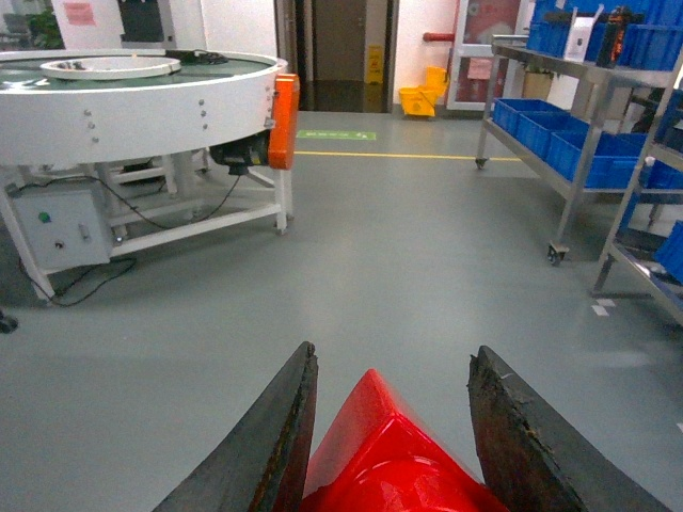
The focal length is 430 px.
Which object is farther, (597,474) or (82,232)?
(82,232)

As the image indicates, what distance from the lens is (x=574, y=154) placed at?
2032mm

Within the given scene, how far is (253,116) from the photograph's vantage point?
185.1 cm

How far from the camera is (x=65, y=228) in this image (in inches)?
65.05

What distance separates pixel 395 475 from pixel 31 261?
201.9cm

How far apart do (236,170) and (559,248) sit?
162.7 centimetres

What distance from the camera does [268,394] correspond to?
3.17 inches

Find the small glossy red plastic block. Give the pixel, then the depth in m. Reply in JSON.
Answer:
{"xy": [388, 458], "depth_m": 0.080}

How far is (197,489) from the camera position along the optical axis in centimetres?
6.1

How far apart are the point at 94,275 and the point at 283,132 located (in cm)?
110.3

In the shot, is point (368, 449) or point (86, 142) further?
point (86, 142)

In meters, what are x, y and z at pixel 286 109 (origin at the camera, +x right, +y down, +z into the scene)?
(-0.279, -0.724, 1.969)

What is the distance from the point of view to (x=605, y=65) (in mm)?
1875

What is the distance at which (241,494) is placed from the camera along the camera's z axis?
0.198ft

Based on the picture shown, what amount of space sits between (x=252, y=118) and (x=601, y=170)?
62.07 inches

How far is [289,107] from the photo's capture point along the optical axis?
1.97 m

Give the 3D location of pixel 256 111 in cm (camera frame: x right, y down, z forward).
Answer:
(-39.3, -67.4, 185.8)

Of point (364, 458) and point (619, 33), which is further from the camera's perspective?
point (619, 33)
